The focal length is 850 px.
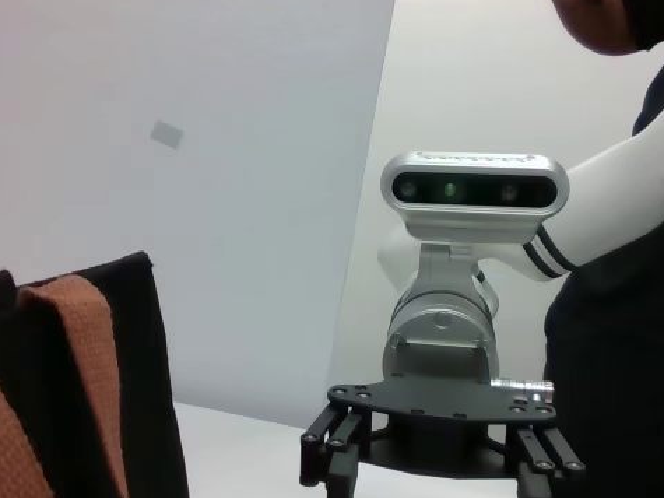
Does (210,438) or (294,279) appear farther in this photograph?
(294,279)

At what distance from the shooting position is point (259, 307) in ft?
2.813

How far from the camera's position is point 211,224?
0.855m

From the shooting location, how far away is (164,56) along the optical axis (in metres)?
0.848

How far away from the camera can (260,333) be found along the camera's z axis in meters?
0.859

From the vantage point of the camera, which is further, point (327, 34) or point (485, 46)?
point (485, 46)

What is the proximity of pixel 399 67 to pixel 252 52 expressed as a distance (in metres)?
0.904

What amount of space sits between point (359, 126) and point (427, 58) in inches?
35.96

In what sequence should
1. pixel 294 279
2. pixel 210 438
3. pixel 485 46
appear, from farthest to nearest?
pixel 485 46 → pixel 294 279 → pixel 210 438

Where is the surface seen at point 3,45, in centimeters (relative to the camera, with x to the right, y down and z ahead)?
(-33.7, -20.9, 86.5)

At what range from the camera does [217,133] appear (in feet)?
2.786

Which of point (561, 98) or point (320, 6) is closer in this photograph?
point (320, 6)

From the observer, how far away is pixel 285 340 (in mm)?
857

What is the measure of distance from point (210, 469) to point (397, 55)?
3.974 ft

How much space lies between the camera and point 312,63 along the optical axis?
837mm

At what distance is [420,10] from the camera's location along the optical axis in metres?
1.697

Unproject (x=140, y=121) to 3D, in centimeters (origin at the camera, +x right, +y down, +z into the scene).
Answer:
(-19.4, -13.0, 85.5)

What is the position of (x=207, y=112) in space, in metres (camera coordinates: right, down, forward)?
(-0.124, -0.137, 0.849)

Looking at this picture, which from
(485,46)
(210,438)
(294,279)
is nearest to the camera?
(210,438)

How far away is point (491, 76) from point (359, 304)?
51.4 centimetres

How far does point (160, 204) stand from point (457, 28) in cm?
101.0

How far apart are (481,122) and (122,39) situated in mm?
987

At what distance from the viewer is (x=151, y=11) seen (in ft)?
2.777
